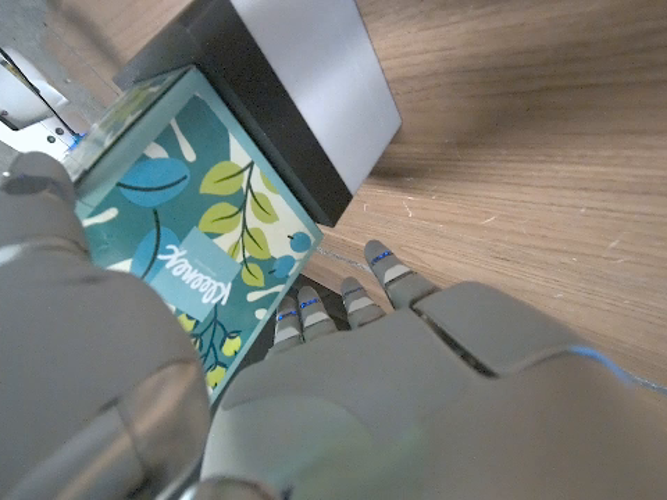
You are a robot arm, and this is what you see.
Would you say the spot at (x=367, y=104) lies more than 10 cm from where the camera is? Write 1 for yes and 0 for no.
1
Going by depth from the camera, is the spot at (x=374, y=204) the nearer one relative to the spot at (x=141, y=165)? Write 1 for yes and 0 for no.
0
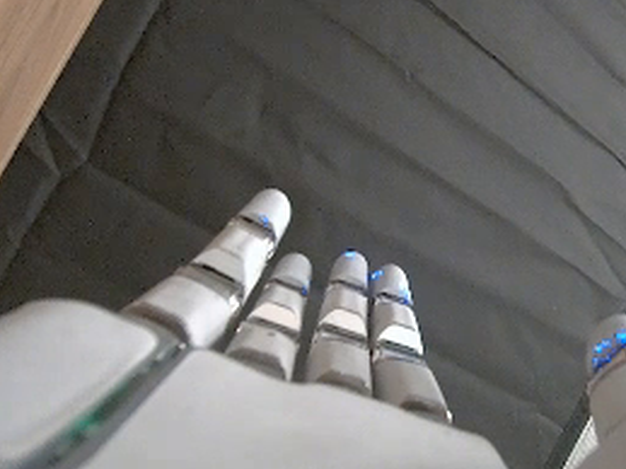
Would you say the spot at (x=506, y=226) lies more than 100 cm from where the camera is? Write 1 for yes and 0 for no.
0
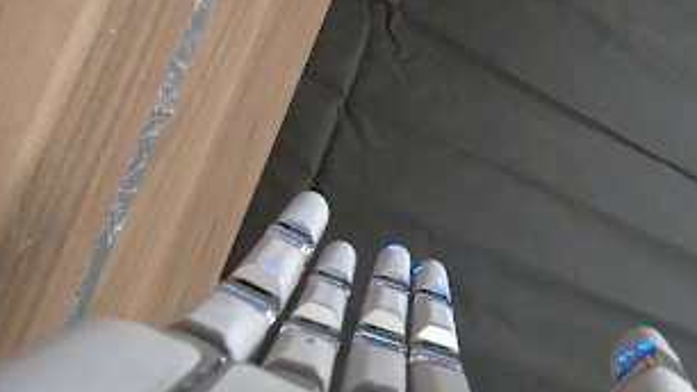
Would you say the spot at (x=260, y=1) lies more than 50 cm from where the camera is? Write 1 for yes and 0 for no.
0
